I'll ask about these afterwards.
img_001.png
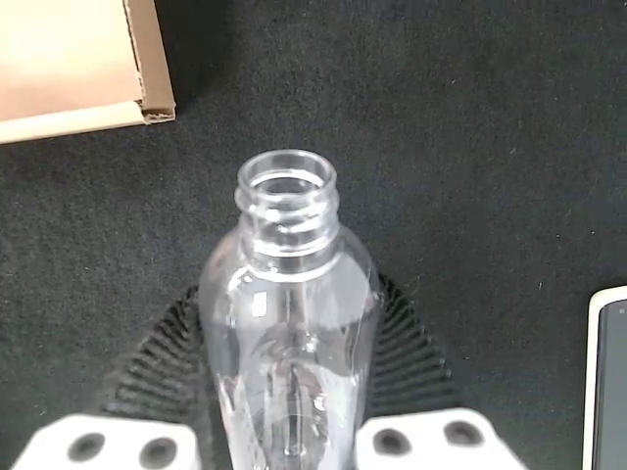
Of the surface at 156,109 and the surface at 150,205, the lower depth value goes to the surface at 156,109.
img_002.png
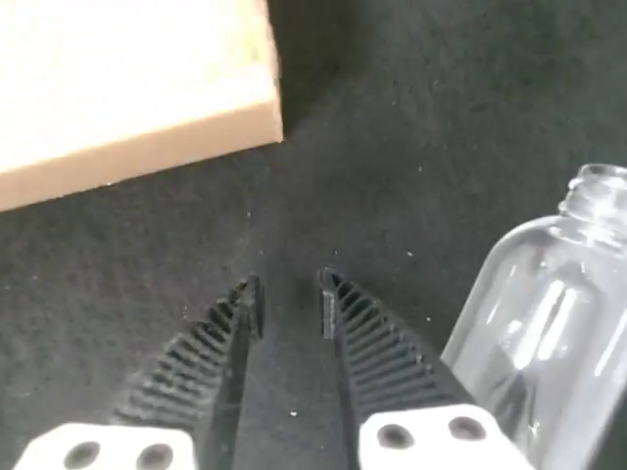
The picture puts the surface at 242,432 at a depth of 14.2 cm.
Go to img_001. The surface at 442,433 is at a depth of 8.1 cm.
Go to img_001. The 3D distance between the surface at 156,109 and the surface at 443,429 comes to 13.9 cm.
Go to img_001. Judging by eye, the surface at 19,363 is 22.7 cm from the camera.
